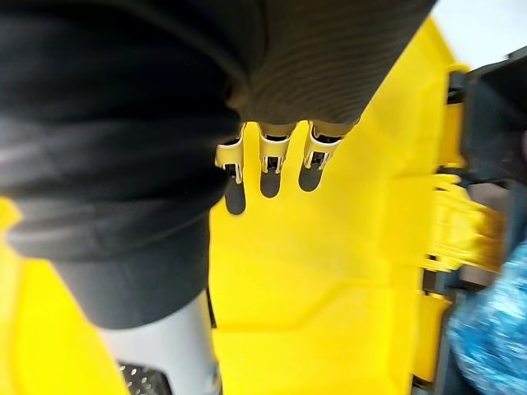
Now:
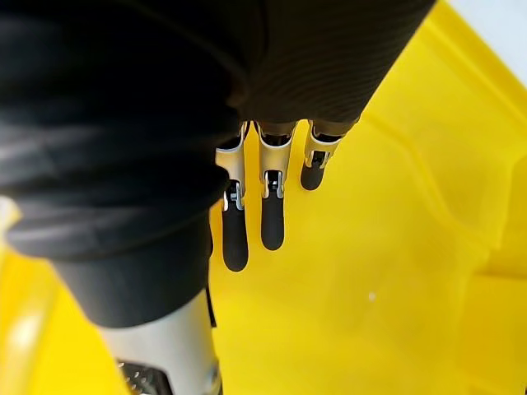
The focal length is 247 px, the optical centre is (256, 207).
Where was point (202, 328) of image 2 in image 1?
on the gripper
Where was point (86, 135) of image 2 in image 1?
on the gripper
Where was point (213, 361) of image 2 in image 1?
on the gripper
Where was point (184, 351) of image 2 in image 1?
on the gripper
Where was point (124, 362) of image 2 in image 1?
on the gripper
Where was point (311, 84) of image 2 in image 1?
on the gripper
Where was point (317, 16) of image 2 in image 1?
on the gripper
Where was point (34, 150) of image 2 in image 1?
on the gripper
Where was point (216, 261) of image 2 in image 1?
hidden
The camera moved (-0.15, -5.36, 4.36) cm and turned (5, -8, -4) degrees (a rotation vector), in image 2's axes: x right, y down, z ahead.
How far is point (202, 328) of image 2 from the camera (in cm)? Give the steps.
In image 1: it moves with the camera, so can't triangulate
Depth by eye ≈ 6.6 cm
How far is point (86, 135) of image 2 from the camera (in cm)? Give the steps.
In image 1: it moves with the camera, so can't triangulate
Depth by eye ≈ 4.1 cm
